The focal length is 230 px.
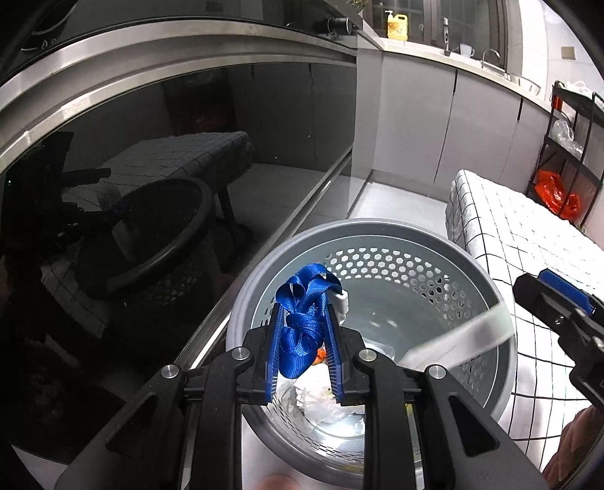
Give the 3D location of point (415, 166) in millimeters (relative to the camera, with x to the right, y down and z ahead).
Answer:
(585, -446, 1038)

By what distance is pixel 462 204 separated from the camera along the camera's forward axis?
367 millimetres

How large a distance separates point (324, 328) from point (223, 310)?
204 millimetres

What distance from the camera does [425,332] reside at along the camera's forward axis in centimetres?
28.4

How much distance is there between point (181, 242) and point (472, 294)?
0.307m

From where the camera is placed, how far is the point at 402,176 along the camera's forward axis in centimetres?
111.1

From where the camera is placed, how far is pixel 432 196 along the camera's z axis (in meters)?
1.099

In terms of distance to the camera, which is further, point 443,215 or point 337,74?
point 443,215

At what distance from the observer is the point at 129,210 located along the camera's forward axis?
0.137 meters

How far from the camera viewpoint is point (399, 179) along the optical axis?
113.2 cm

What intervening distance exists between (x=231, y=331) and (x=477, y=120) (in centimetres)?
122.0

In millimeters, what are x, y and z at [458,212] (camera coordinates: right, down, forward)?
(307, -79, 377)

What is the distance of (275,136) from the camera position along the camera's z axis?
27.7 centimetres

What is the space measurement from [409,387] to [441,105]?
117.0cm

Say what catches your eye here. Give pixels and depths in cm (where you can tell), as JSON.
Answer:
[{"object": "orange bag", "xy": [554, 192]}, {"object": "bunched blue strap", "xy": [302, 312], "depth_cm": 11.7}, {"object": "grey perforated trash basket", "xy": [487, 279], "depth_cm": 18.3}]

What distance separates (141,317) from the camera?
0.167m

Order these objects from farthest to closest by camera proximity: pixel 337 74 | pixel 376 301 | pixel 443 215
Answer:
pixel 443 215, pixel 337 74, pixel 376 301

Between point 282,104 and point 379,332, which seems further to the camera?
point 379,332
